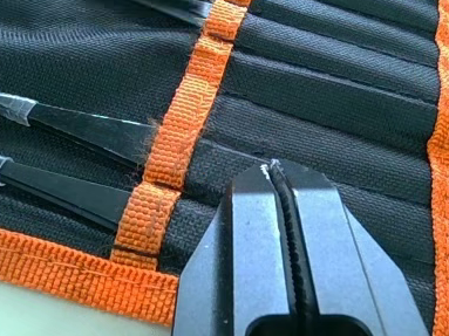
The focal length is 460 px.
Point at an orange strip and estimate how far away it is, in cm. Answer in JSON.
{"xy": [8, 256], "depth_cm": 9.7}
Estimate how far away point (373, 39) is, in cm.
14.3
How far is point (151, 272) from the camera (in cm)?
9.8
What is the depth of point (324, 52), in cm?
13.6
